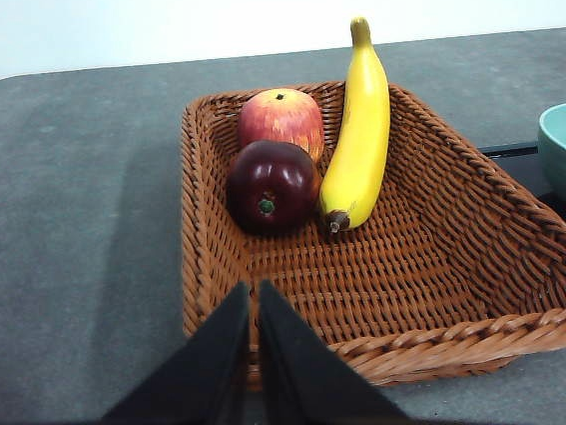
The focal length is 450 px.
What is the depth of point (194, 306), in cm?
20.1
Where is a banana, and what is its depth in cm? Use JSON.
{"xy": [358, 125], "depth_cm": 34.9}
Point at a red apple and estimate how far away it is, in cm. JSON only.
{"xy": [281, 119], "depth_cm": 34.0}
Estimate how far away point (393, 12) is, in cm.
71.1
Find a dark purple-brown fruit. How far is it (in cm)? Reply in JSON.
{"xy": [273, 185], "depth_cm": 28.8}
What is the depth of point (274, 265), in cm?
29.4
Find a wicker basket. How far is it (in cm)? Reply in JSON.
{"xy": [426, 246], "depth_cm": 30.1}
